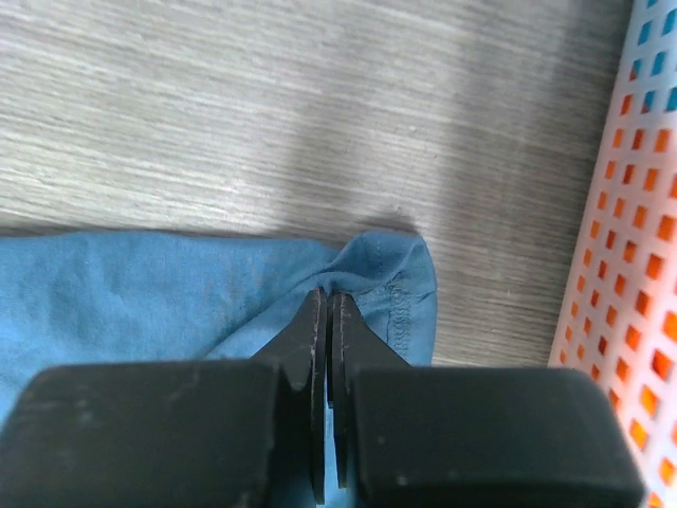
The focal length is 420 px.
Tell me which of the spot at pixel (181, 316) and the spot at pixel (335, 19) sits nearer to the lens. The spot at pixel (335, 19).
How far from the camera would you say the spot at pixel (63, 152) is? 14.8 centimetres.
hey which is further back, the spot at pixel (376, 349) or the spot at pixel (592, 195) The spot at pixel (592, 195).
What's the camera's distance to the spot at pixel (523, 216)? 16.7 centimetres.
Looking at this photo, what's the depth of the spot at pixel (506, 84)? 15.1 centimetres.
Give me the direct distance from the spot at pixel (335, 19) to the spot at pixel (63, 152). 10.8 centimetres.
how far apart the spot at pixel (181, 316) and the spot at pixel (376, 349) 10.1 centimetres.
